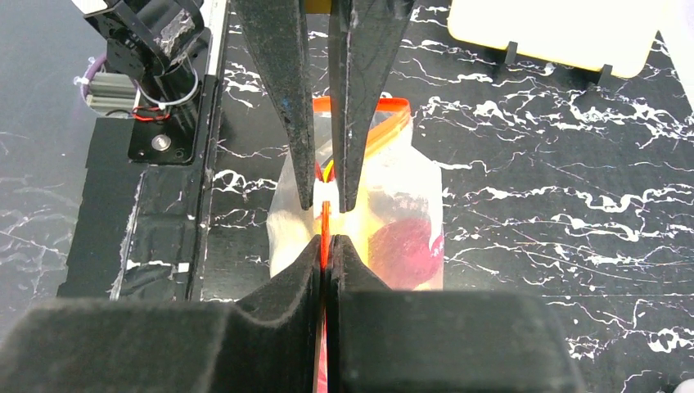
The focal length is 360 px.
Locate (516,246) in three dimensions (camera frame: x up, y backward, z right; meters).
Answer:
(-0.056, -0.422, 0.202)

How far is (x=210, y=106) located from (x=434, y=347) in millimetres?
450

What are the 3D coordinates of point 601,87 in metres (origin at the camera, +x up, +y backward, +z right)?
(0.171, -0.531, 0.384)

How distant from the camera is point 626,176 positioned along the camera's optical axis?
0.482 m

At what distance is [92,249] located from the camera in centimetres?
35.6

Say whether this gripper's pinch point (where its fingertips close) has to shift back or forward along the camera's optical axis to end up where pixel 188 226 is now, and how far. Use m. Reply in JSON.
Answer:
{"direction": "forward", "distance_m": 0.231}

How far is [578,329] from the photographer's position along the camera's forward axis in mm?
397

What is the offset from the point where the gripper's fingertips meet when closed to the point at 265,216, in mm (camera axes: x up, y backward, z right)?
(-1, -243, -82)

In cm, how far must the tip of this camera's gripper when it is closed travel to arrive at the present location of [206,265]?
26.3

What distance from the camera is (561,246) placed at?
43.1 cm

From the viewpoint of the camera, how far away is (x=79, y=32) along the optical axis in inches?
17.43

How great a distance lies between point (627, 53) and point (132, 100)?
66.5cm

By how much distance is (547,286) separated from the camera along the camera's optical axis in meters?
0.410

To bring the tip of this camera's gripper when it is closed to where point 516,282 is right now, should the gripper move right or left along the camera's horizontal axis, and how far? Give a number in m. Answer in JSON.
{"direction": "right", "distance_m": 0.203}

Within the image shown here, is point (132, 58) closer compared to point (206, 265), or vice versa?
point (132, 58)

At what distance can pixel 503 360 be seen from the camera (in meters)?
0.031

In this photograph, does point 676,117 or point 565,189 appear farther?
point 676,117

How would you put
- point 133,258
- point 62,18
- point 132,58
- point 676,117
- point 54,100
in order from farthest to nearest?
point 676,117 > point 62,18 > point 54,100 > point 133,258 > point 132,58

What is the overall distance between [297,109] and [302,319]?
60 mm

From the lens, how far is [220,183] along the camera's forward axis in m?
0.399

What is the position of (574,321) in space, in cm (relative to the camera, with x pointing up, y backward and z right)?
(-13.8, -40.0, 25.9)

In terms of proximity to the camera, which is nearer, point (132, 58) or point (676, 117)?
point (132, 58)

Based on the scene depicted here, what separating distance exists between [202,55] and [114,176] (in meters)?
0.186

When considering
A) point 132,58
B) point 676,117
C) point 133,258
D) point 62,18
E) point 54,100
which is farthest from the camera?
point 676,117

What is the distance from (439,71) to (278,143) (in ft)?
0.820

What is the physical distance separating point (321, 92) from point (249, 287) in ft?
0.837

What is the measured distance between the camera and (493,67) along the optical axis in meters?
0.515
